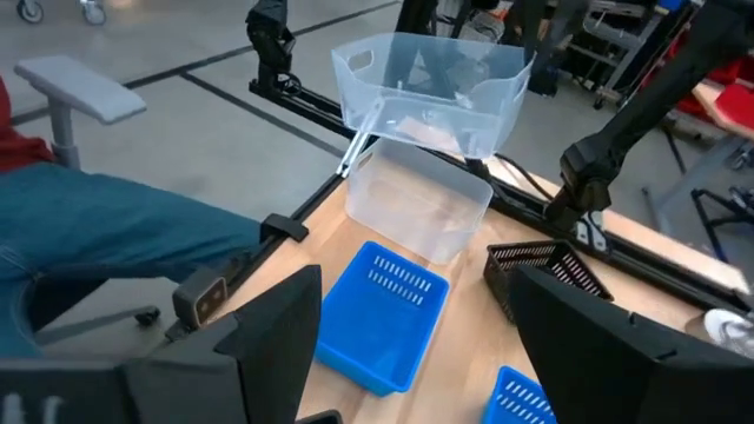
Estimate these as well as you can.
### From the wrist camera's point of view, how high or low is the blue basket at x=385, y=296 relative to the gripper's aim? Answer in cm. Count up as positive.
-20.5

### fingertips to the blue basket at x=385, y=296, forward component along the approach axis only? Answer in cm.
31.0

